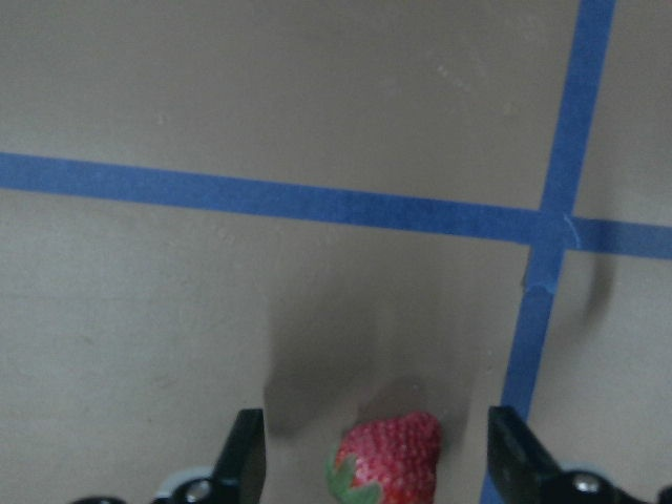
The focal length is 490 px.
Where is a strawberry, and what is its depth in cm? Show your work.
Position in the image: (383, 462)
Endpoints: (332, 457), (437, 457)
Apparent size = 437 − 332 = 105 px
Actual size ≈ 3.0 cm
Depth = focal length × actual size ÷ apparent size = 490 × 3.0 ÷ 105 = 14.0 cm
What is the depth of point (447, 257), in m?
0.145
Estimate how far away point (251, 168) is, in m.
0.138
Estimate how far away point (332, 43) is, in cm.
13.1
